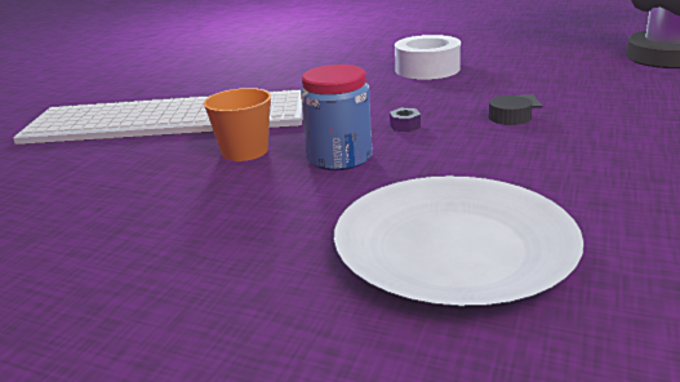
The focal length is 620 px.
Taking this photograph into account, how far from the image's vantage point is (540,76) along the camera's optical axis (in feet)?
3.379

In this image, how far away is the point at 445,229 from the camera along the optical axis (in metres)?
0.617

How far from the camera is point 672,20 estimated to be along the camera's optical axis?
100.9 cm

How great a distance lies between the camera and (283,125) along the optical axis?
90.1 centimetres

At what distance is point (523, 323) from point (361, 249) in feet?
0.514

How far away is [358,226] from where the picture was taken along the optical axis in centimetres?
61.0

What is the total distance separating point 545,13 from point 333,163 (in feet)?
3.022

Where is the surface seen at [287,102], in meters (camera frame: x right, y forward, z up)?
(-0.083, 0.950, 0.137)

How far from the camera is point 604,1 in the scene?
1501mm

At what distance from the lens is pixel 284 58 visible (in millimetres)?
1246

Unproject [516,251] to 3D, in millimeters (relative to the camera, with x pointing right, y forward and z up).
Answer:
(162, 575, -55)

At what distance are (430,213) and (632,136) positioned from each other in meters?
0.329

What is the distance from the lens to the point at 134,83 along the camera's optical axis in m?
1.165

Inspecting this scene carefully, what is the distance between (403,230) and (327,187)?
0.136 meters
